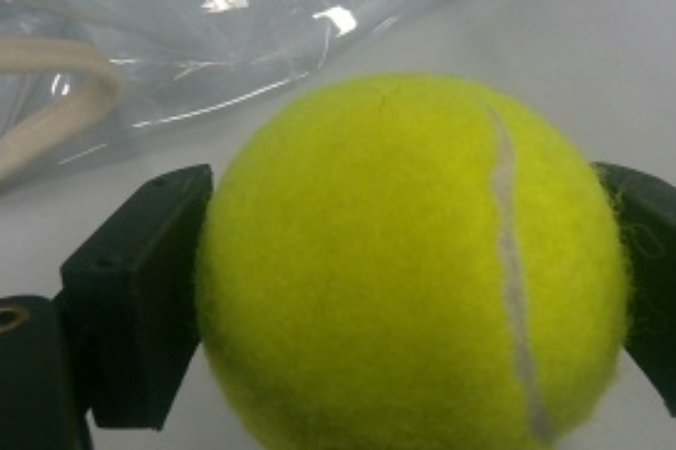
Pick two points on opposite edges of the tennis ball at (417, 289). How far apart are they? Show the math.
Real size ~ 6.2 cm
Opposite edges: (197, 289), (627, 289)
Size in pixels = 627 - 197 = 430 px
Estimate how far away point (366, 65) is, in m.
0.17
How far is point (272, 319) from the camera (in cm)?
6.8
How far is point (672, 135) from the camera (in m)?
0.16
